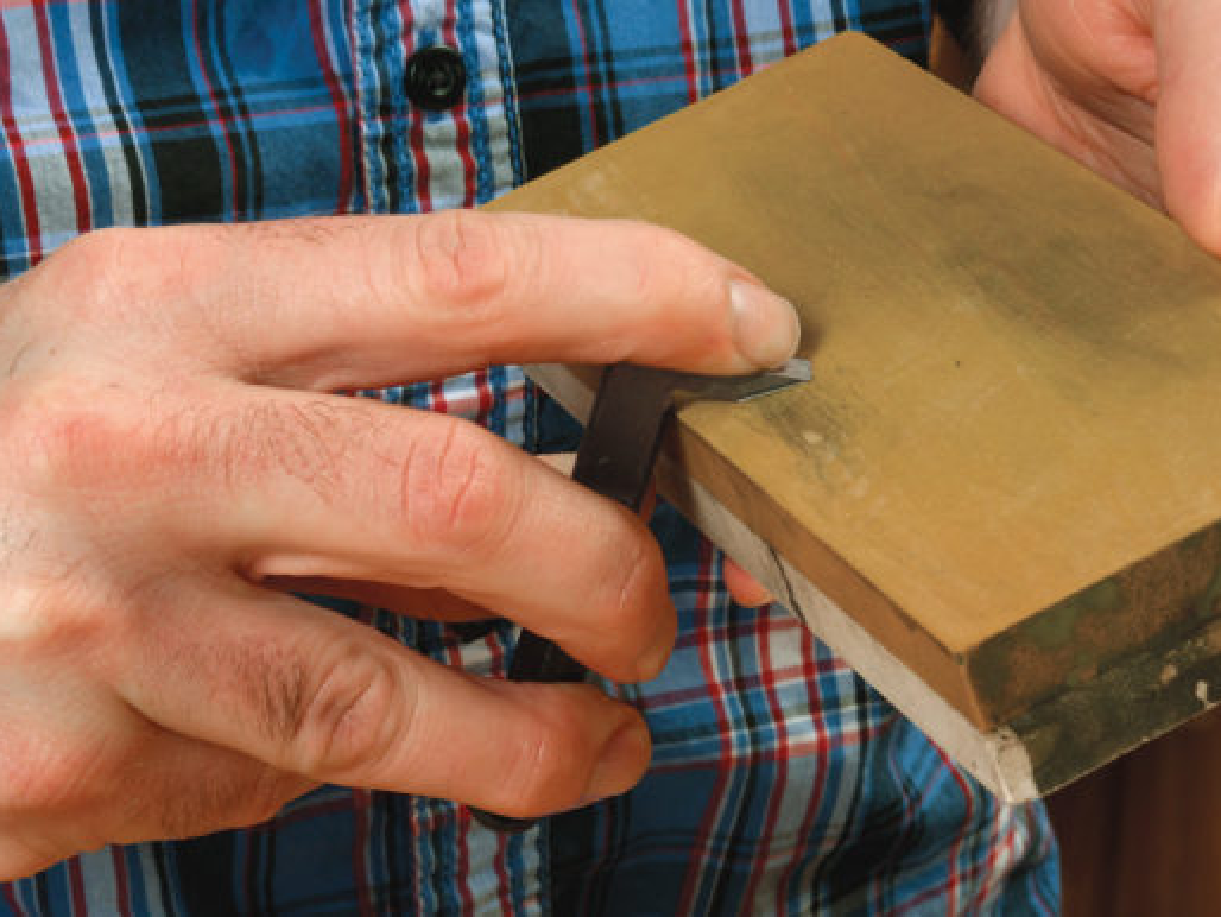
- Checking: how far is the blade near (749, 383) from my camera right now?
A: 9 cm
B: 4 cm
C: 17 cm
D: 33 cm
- D
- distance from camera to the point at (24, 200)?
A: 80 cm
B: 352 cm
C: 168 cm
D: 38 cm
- D
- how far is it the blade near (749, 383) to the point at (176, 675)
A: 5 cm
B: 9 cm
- B
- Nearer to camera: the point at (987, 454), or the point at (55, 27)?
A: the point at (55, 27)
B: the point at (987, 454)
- B
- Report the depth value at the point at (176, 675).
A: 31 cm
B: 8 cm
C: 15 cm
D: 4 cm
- A
